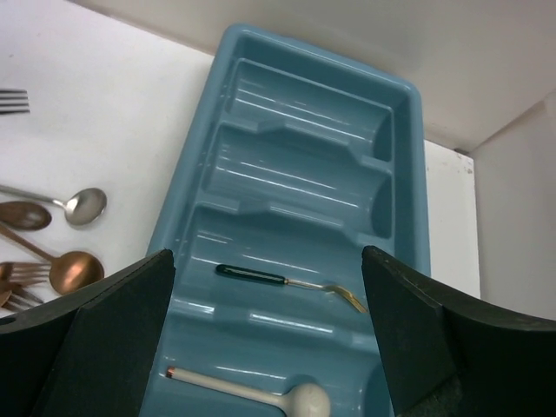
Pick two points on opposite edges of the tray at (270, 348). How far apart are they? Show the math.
Real size ≈ 30.1 cm
Opposite edges: (158, 219), (429, 234)
Size in the image = √((429 - 158)² + (234 - 219)²) = 271 px
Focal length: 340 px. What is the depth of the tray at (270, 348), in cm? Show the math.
Distance from the camera = focal length · real size / size in the image = 340 · 30.1 / 271 = 37.8 cm
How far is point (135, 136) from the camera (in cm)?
45.6
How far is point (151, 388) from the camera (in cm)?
34.0
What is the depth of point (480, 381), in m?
0.062
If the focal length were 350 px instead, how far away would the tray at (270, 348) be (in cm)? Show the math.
Distance from the camera = focal length · real size / size in the image = 350 · 30.1 / 271 = 38.9 cm
